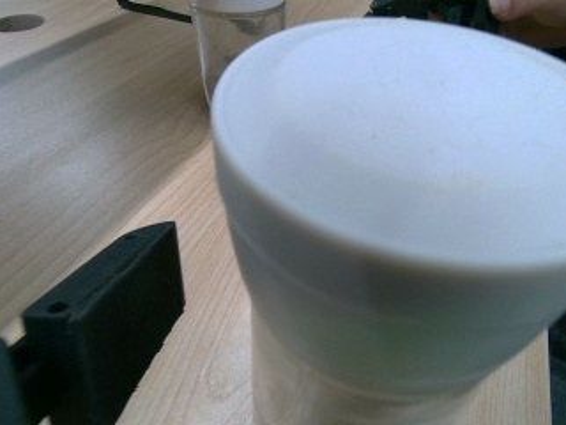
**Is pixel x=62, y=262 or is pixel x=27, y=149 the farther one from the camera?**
pixel x=27, y=149

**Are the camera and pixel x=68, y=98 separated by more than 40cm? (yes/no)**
No.

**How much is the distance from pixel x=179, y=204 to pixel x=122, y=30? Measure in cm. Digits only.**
26.9

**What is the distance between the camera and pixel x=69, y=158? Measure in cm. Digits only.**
24.7

